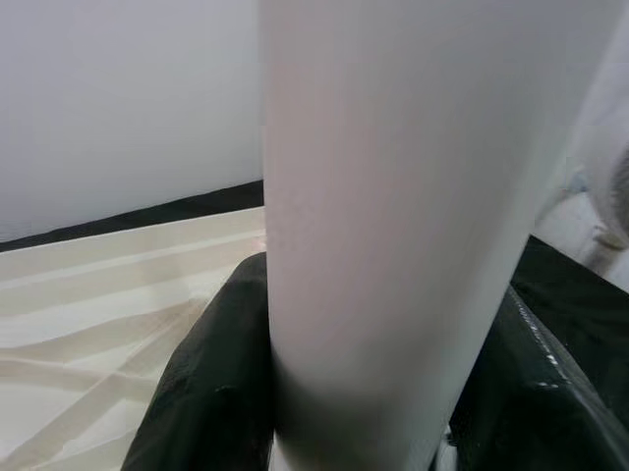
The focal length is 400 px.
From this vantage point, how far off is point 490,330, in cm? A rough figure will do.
6 cm

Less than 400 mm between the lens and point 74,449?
Yes

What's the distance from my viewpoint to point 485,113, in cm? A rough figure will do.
5 cm

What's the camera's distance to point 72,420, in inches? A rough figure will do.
11 in

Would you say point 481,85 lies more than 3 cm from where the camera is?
Yes

